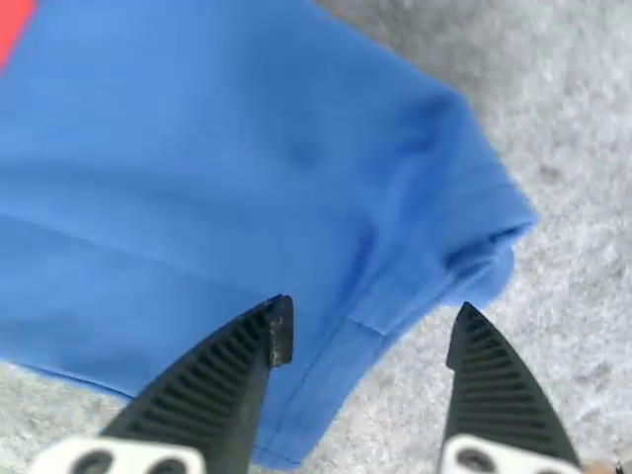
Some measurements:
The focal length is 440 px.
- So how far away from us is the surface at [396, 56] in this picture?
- 0.164 m
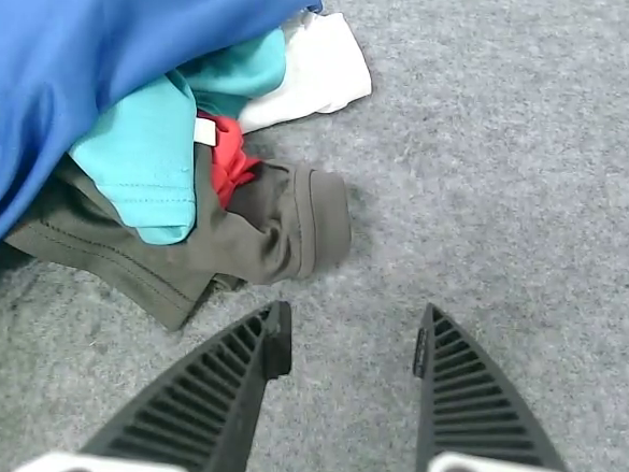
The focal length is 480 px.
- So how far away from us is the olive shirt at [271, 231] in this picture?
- 0.225 m
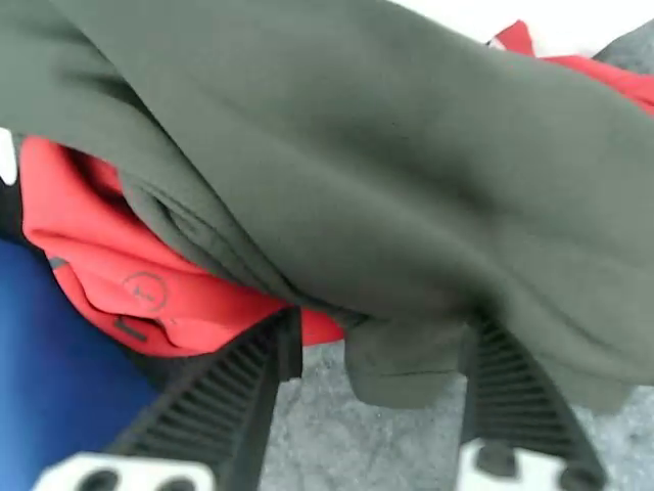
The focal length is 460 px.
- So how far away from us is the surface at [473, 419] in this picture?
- 0.088 m
